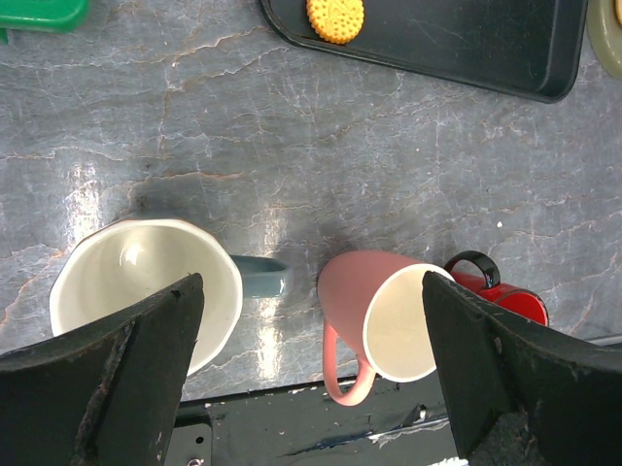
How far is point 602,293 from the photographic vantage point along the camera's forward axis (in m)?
0.505

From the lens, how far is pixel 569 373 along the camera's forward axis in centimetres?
6.2

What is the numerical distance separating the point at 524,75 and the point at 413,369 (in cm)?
33.0

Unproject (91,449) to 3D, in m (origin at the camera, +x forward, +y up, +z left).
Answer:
(0.077, -0.044, 0.046)

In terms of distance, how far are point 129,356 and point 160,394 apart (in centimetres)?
2.4

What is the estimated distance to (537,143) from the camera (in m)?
0.420

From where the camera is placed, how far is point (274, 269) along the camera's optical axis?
236mm

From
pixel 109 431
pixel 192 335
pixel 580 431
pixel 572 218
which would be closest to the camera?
pixel 580 431

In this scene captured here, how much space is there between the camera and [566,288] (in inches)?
18.67

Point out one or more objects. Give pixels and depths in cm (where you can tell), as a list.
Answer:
- whitish mug (146, 291)
- pink mug (379, 325): 29.1 cm

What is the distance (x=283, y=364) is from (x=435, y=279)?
23.4 centimetres

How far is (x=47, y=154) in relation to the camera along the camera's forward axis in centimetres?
24.6

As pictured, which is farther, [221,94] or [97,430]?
[221,94]

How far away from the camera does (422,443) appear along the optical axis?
40.4 centimetres

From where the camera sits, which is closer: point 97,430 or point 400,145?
point 97,430

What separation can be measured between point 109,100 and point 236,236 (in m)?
0.129

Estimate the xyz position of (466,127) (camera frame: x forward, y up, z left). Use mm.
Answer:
(378, 106, -150)

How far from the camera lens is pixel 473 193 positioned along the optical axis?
393mm
